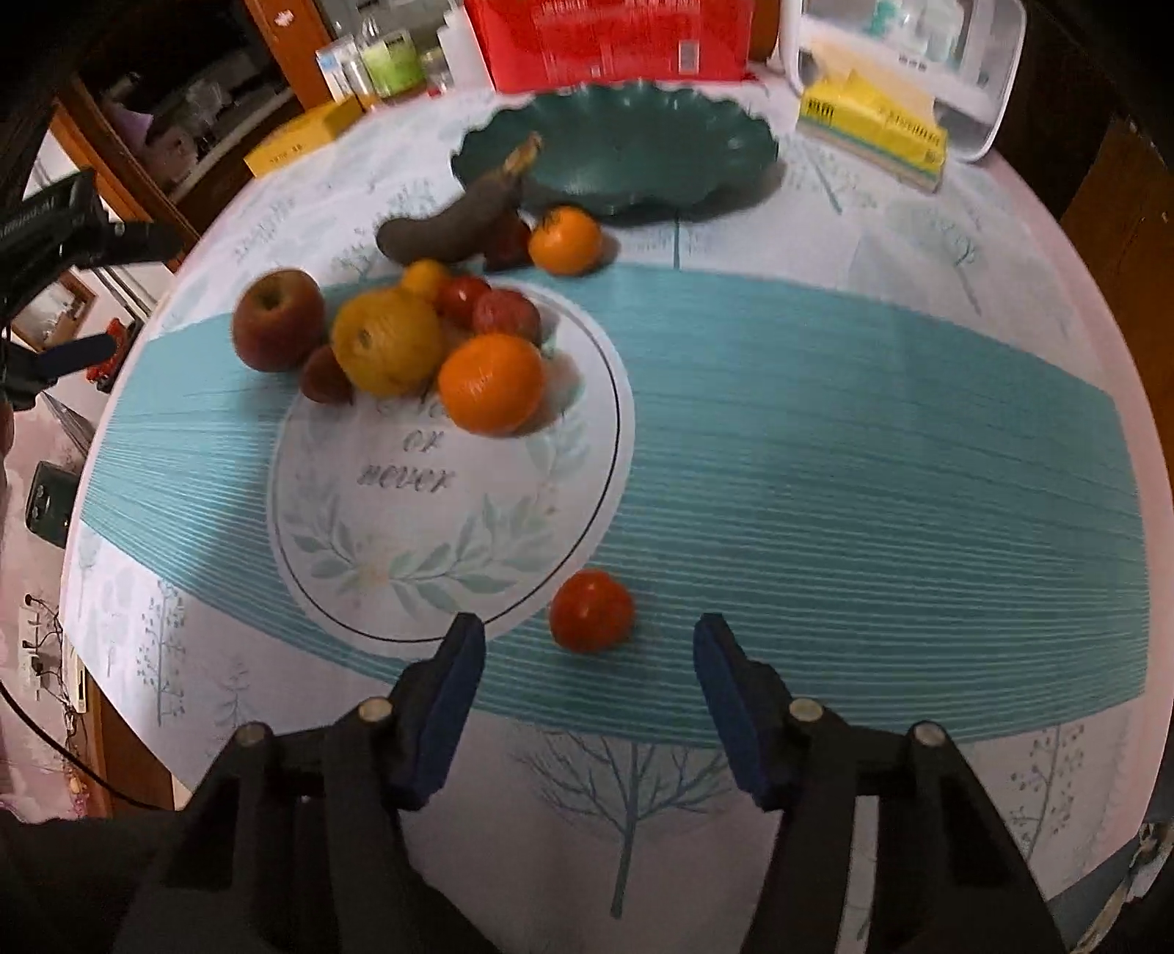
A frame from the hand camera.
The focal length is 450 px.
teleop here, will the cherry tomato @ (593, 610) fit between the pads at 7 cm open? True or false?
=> True
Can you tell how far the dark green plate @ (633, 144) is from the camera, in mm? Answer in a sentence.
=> The dark green plate @ (633, 144) has a depth from the camera of 265 mm.
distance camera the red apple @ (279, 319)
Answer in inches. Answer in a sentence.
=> Looking through the camera, the red apple @ (279, 319) is about 7.7 in away.
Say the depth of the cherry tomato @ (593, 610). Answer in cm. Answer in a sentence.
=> Relative to the camera, the cherry tomato @ (593, 610) sits at a depth of 15.1 cm.
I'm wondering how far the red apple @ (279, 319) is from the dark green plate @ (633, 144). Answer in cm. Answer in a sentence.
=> In the real scene, the dark green plate @ (633, 144) and the red apple @ (279, 319) are separated by 28.3 cm, point to point.
